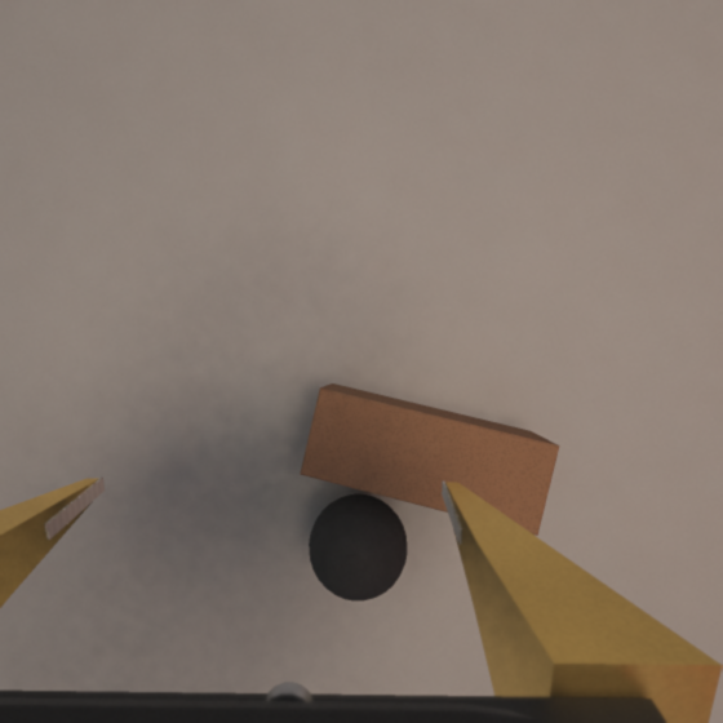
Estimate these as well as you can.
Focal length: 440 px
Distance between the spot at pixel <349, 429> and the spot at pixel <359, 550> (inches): 2 in
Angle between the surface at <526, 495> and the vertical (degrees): 90 degrees
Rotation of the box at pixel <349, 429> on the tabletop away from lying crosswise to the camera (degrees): 13 degrees
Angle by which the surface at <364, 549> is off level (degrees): 22 degrees
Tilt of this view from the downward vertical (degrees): 4 degrees
